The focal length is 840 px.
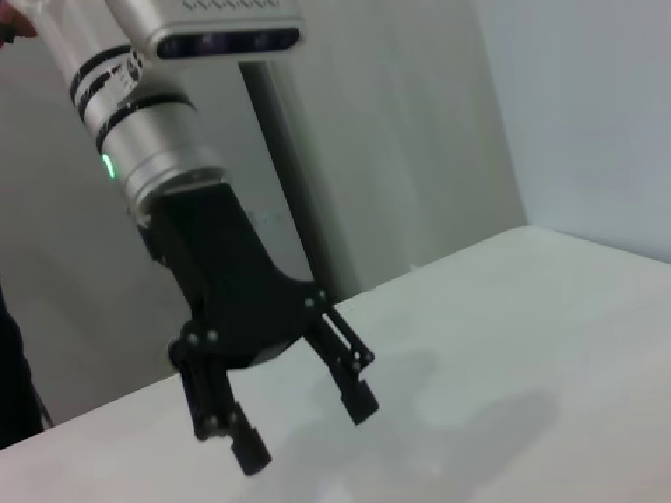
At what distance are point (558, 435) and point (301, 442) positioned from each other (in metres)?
0.20

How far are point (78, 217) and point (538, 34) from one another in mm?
1739

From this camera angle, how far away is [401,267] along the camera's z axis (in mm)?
1944

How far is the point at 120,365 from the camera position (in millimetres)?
2393

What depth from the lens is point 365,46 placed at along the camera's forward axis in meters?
1.66

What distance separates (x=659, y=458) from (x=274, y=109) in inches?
77.31

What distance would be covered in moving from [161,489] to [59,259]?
175.7 centimetres

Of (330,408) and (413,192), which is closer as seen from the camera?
(330,408)

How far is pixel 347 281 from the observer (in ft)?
7.79

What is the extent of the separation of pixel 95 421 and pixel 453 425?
35.5 centimetres

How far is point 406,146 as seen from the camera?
5.476 feet

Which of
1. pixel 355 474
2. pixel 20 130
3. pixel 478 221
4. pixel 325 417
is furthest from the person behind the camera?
pixel 20 130

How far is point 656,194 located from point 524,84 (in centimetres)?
18.1

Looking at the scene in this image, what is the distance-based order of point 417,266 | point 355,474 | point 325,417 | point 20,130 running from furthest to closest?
point 20,130
point 417,266
point 325,417
point 355,474

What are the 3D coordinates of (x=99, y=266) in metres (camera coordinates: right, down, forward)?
(-0.630, 0.040, 2.324)

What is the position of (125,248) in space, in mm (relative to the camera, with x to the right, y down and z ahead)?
(-569, -9, 2346)

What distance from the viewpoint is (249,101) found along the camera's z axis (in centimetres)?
237.2

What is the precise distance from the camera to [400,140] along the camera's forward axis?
66.18 inches

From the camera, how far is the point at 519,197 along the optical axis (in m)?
0.92

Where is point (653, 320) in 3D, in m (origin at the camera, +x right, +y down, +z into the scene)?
(0.248, 0.054, 0.648)

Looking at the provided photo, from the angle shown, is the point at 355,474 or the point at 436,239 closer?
the point at 355,474

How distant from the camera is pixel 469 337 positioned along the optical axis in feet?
2.35

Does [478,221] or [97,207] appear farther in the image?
[97,207]
